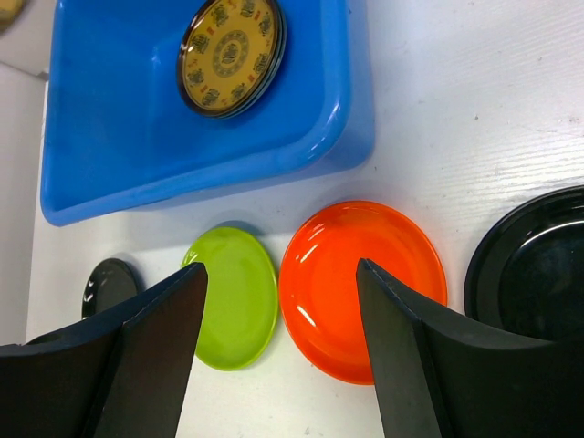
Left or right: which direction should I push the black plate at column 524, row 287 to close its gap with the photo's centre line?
left

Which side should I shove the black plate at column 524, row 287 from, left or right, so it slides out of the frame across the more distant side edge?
right

